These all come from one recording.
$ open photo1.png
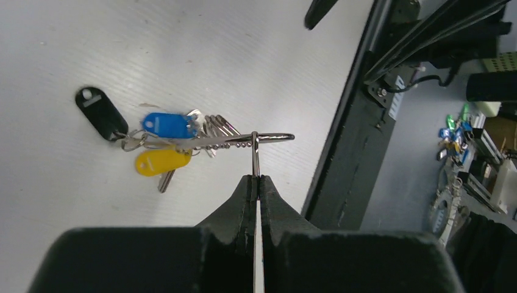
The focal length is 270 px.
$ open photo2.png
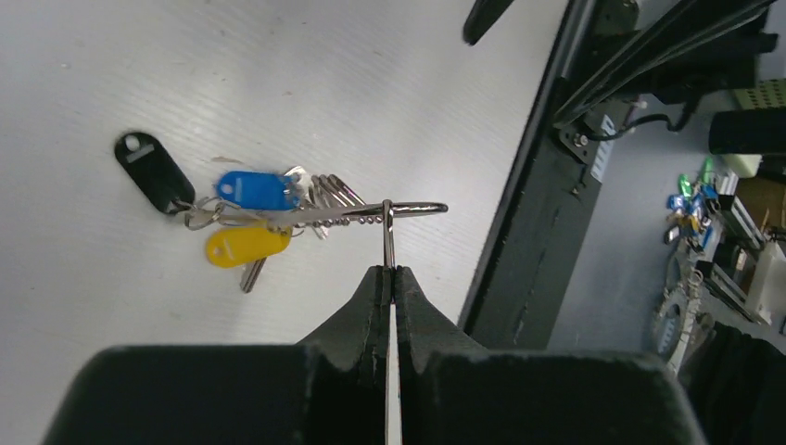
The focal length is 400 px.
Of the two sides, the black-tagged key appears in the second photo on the left.
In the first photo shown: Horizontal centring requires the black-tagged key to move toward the right.
